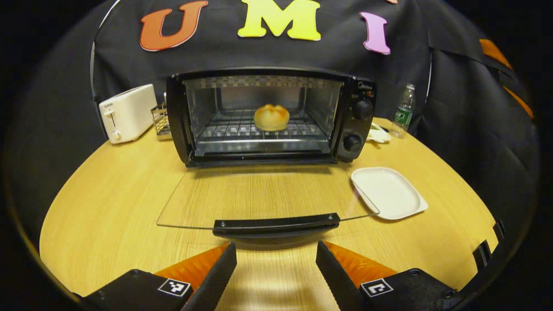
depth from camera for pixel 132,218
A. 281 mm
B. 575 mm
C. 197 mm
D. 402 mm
C

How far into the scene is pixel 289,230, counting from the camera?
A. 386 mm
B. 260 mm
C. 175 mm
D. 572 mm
C

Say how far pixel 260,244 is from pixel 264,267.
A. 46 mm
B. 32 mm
B

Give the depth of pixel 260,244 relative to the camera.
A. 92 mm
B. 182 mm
B

